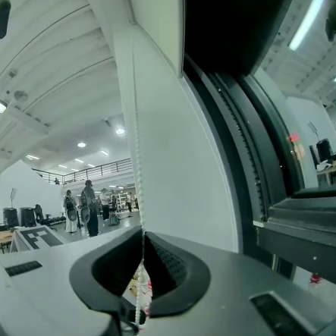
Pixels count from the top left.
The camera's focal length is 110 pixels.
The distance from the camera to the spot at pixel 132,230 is 86 millimetres.
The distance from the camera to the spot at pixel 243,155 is 261 millimetres.
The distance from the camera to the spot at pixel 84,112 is 1483 millimetres.
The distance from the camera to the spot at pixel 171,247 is 72 millimetres.
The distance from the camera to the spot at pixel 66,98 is 1142 millimetres.
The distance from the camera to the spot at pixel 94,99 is 1401 millimetres.
